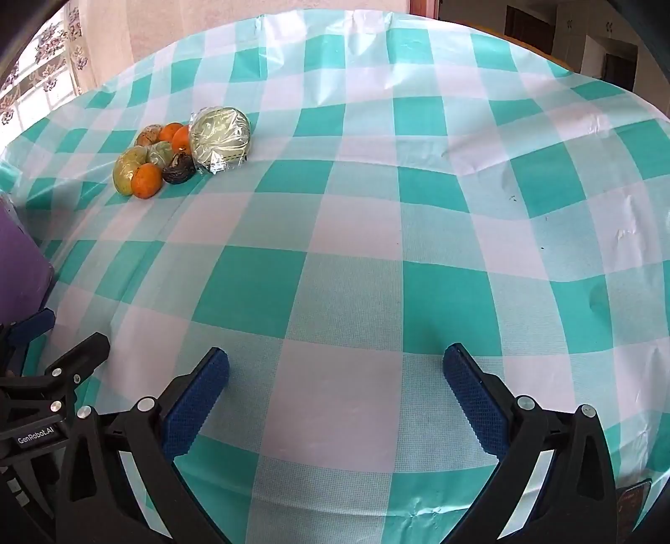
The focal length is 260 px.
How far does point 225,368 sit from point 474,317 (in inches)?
5.16

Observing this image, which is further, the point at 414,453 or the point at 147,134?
the point at 147,134

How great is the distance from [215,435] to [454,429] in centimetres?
10.9

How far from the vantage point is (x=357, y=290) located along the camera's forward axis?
14.0 cm

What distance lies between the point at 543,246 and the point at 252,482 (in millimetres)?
240

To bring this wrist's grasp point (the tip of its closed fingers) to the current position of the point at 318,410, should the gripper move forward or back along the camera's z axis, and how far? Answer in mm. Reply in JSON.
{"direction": "back", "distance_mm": 26}

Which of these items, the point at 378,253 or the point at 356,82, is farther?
the point at 356,82

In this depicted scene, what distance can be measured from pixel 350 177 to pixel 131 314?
0.196m

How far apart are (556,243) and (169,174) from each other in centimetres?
35.5

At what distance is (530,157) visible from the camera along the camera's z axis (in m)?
0.156

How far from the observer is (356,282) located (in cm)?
14.3

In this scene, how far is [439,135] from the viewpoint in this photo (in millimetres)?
229

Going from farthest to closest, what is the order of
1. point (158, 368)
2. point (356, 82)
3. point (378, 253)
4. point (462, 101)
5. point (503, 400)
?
point (356, 82)
point (462, 101)
point (378, 253)
point (158, 368)
point (503, 400)

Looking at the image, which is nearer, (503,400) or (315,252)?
(503,400)

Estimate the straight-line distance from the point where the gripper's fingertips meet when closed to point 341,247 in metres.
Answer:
0.062

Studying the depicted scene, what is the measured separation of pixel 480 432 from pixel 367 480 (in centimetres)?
5.1

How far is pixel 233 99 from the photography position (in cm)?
27.4

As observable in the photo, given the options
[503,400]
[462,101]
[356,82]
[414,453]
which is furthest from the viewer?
[356,82]

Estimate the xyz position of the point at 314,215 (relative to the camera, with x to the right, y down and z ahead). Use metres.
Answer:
(-0.015, -0.043, 0.176)

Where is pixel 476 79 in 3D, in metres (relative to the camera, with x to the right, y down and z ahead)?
(0.167, -0.238, 0.206)

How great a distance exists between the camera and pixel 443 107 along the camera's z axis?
0.224 meters

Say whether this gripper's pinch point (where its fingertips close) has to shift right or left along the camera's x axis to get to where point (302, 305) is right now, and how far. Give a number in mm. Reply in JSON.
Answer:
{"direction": "left", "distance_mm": 19}

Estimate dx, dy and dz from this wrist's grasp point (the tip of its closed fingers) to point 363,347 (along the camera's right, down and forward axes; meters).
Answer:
(0.012, -0.003, -0.008)

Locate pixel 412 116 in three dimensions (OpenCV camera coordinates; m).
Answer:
(0.083, -0.178, 0.235)

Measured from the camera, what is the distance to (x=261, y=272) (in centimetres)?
14.8

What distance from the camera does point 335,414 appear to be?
102 mm

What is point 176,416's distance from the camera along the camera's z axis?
2.39 inches
